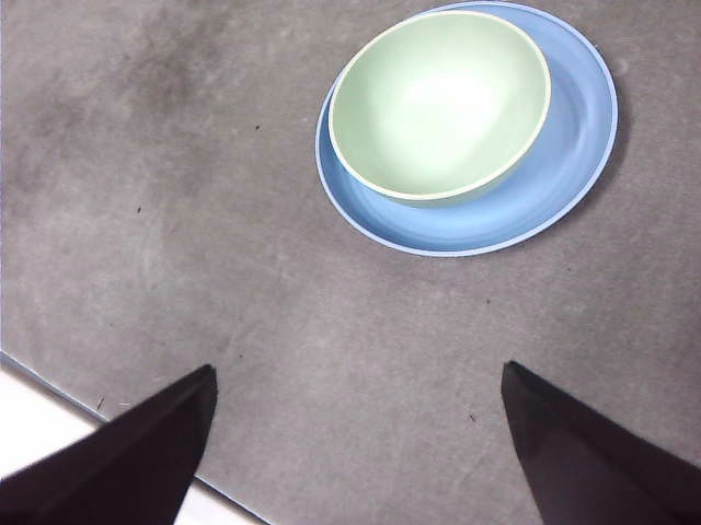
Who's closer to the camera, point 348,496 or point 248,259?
point 348,496
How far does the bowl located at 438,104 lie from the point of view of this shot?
14.6 inches
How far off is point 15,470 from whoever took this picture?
14.4 inches
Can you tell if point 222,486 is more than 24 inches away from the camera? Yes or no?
no
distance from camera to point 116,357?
14.7 inches
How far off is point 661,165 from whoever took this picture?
12.3 inches
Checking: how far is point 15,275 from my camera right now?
17.0 inches
